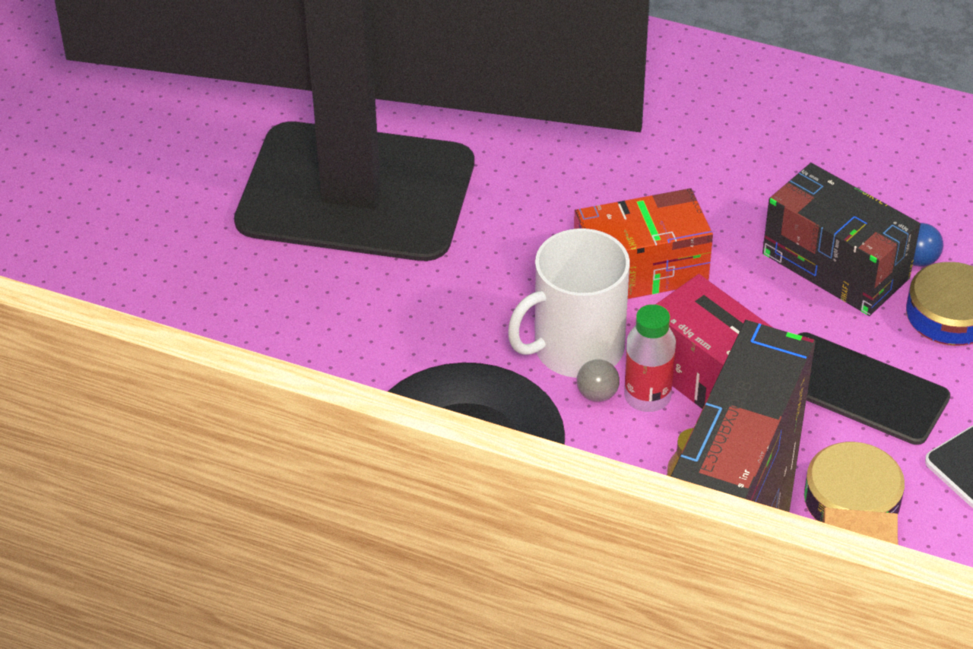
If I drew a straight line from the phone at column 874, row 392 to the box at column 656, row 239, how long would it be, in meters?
0.25m
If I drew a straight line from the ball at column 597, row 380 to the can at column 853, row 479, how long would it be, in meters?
0.25m
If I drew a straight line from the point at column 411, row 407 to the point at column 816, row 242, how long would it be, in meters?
0.89m
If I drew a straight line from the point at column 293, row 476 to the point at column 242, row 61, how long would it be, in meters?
0.84m
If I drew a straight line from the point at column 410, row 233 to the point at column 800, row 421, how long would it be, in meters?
0.56m
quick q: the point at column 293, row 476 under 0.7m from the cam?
no
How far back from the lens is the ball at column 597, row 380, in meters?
1.97m
